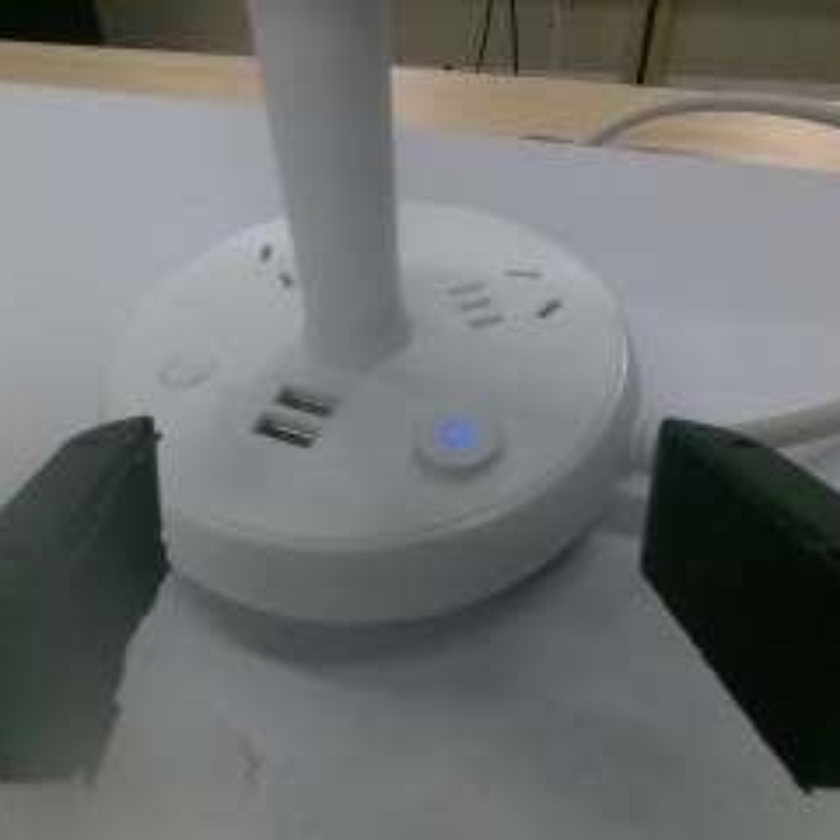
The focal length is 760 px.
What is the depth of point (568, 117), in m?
0.332
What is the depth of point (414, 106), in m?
0.355
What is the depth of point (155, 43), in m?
1.501
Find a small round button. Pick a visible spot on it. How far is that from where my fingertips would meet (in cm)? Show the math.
Where the fingertips would meet: pixel (394, 477), depth ≈ 11.2 cm
Small round button: pixel (456, 442), depth ≈ 13.8 cm
Ahead = object depth - fingertip depth = 13.8 - 11.2 = 2.6 cm
Right of the fingertips ≈ 1.3 cm
Down from the fingertips ≈ -0.4 cm
Distance = sqrt(ahead^2 + right^2 + down^2) = sqrt(2.6^2 + 1.3^2 + (-0.4)^2) = 2.9 cm
